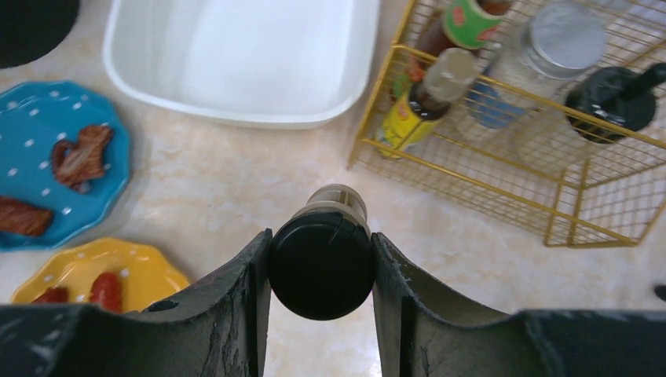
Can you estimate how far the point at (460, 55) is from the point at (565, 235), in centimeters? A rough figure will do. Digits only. 29
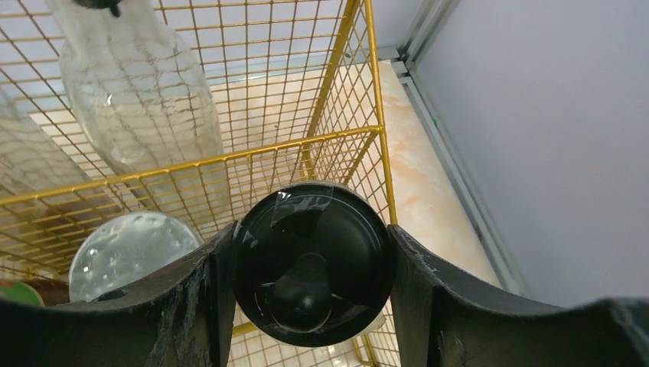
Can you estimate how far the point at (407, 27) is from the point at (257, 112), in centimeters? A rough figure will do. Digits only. 27
